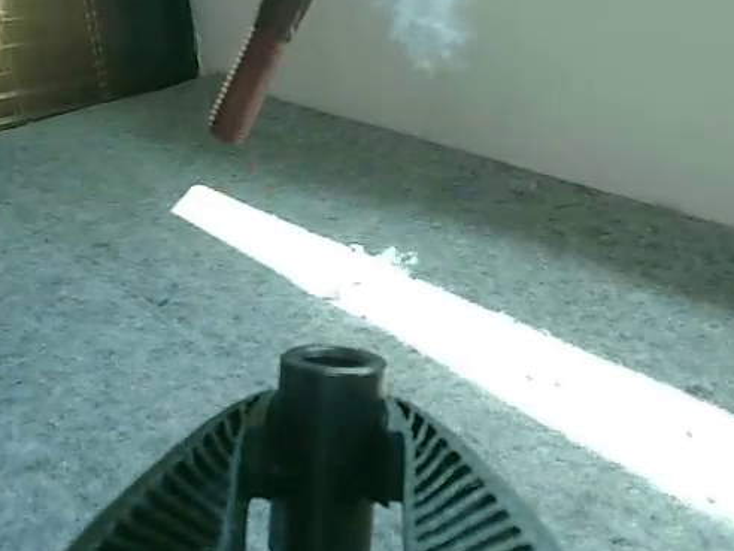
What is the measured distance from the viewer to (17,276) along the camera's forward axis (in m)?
0.40

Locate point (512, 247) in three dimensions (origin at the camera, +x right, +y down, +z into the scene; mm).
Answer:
(92, -18, 425)

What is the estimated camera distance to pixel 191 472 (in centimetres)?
10.0

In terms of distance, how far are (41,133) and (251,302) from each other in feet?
1.18

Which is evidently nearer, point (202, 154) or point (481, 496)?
point (481, 496)

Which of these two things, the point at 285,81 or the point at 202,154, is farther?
the point at 285,81

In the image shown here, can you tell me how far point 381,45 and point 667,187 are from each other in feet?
0.86

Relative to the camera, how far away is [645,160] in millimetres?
465

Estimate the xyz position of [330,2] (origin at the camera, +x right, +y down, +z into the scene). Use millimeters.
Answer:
(-32, -239, 594)

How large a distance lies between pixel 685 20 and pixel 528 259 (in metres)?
0.17

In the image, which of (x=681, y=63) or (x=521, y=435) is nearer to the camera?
(x=521, y=435)

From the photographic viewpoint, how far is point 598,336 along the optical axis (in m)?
0.35

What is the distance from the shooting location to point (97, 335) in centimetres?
35.3

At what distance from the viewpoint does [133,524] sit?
8.8 cm

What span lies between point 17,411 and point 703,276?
1.210ft

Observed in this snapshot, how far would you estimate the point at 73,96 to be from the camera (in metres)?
0.71

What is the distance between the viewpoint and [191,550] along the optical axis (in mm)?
86

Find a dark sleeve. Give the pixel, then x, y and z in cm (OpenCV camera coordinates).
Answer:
[324, 447], at (-0.7, 3.0, 11.6)
